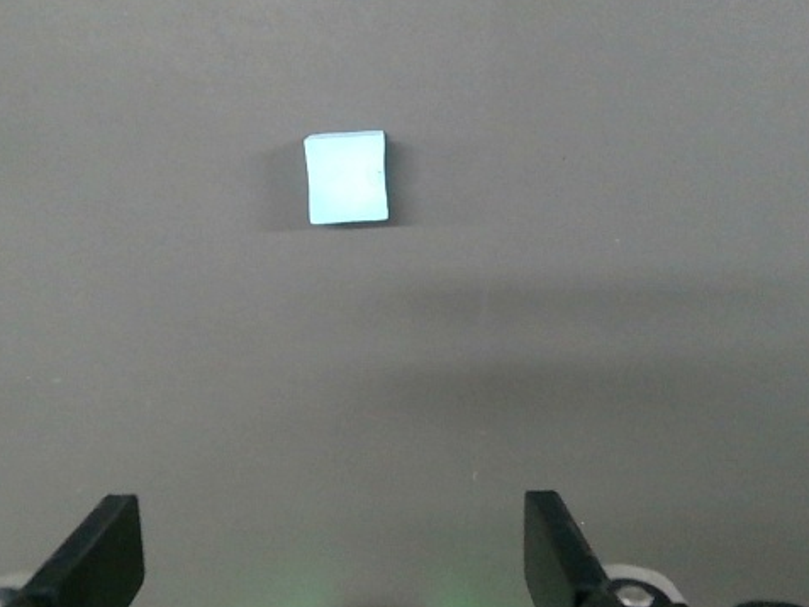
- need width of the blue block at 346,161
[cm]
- Around 5.4cm
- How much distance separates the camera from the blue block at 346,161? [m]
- Around 0.475m
